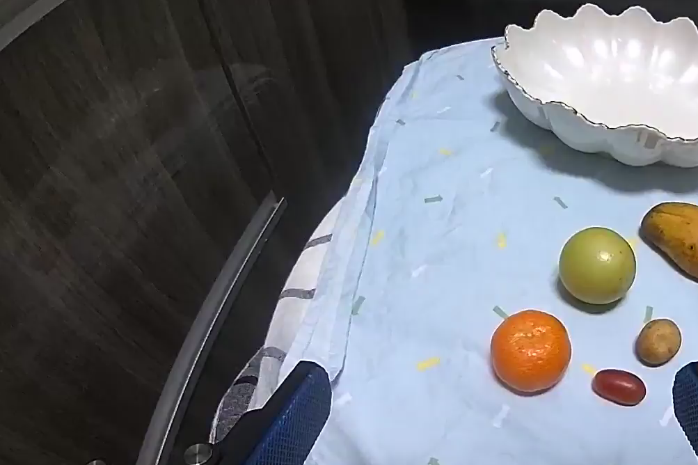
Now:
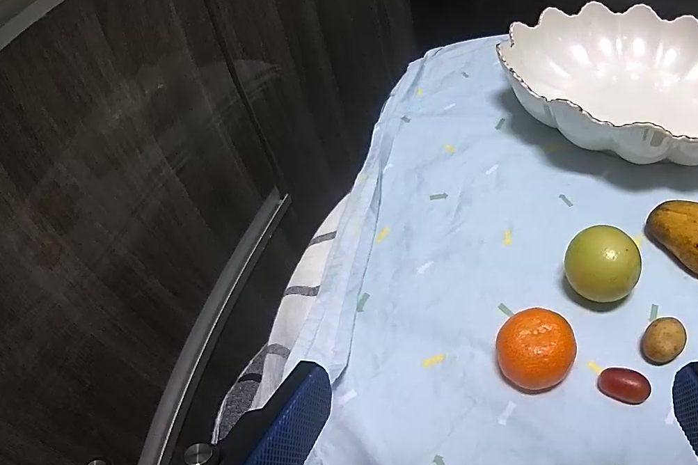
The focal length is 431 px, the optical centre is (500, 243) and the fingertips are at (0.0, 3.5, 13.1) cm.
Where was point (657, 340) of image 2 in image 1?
[651, 341]
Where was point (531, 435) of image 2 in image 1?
[526, 437]
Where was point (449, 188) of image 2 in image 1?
[444, 191]
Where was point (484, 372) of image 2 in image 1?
[479, 375]
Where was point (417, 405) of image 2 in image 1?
[412, 408]
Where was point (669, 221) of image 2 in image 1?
[663, 223]
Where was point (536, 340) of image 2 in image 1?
[530, 342]
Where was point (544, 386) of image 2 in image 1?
[539, 388]
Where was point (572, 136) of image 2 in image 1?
[566, 138]
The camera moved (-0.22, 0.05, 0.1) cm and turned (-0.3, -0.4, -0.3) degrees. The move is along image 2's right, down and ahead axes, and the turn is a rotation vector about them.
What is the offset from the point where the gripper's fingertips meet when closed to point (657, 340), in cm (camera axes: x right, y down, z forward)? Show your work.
In image 1: (651, 341)
Lens distortion: small
Corrected for the turn = (651, 341) rotated by (0.3, 0.4, 0.3) degrees = (654, 340)
Disparity in x = 654 - 657 = -3 px, too small to triangulate
Depth by eye: about 23.1 cm
Right of the camera: about 9.0 cm
Down from the camera: about 5.5 cm
Offset = (right, down, depth) - fingertips = (9.0, 5.5, 23.1) - (0.0, 3.5, 13.1) = (9.0, 2.0, 10.0) cm
Between the fingers? no
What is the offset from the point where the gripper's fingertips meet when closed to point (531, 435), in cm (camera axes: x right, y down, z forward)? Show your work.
In image 1: (526, 437)
Lens distortion: too large to triangulate
Depth by eye: about 21.7 cm
Right of the camera: about 1.7 cm
Down from the camera: about 10.4 cm
Offset = (right, down, depth) - fingertips = (1.7, 10.4, 21.7) - (0.0, 3.5, 13.1) = (1.7, 6.9, 8.6) cm
Between the fingers? no
